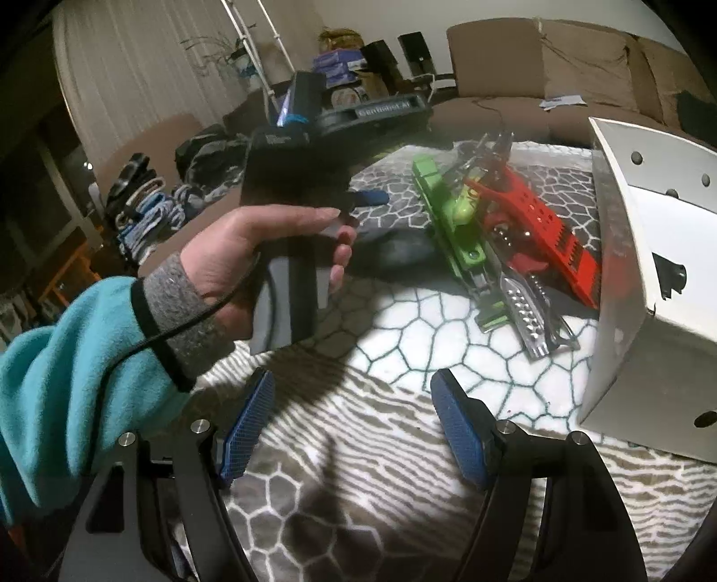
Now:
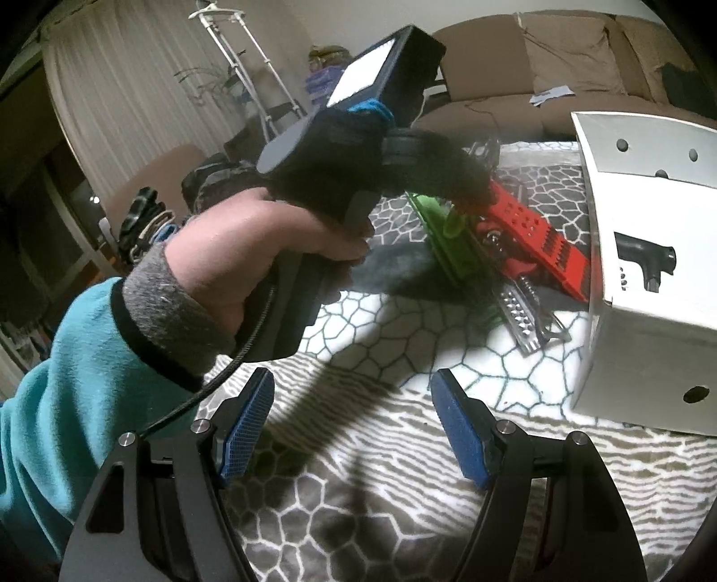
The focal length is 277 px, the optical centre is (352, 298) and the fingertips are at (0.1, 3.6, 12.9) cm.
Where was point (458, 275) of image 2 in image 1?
[461, 266]
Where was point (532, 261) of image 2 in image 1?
[543, 259]
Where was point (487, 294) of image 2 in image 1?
[493, 290]
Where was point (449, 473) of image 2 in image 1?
[442, 486]
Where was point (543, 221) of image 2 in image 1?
[557, 218]
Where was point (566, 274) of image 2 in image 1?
[577, 277]
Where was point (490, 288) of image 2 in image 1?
[496, 284]
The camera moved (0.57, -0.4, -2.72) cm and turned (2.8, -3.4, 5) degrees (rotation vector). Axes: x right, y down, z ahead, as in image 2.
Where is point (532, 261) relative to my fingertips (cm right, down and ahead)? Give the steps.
In image 1: (543, 259)
Lens distortion: too large to triangulate
Depth by eye ≈ 20.1 cm
Right of the camera ≈ 15.6 cm
Down from the camera ≈ -3.2 cm
Offset = (right, down, depth) − fingertips = (15.6, -3.2, 20.1) − (0.1, 3.6, 12.9) = (15.5, -6.8, 7.2) cm
If I closed now, would that point be between the fingertips? no
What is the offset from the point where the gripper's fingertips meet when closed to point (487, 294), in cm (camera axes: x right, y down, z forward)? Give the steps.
In image 1: (493, 290)
Lens distortion: small
Corrected for the turn = (493, 290) rotated by (-2.8, 3.4, -5) degrees = (513, 290)
Shift in x = 513 − 487 = 26 px
Pixels from centre = 513 − 352 = 161 px
Depth = (focal length × move right − pixels from centre × move ahead) / shift = (277 × 0.57 − 161 × (-2.72)) / 26 = (157.89 − (-437.92)) / 26 = 595.81 / 26 = 22.9 cm
Right of the camera ≈ 12.2 cm
Down from the camera ≈ -0.3 cm
Offset = (right, down, depth) − fingertips = (12.2, -0.3, 22.9) − (0.1, 3.6, 12.9) = (12.1, -3.9, 10.0) cm
If I closed now, would that point be between the fingertips? no
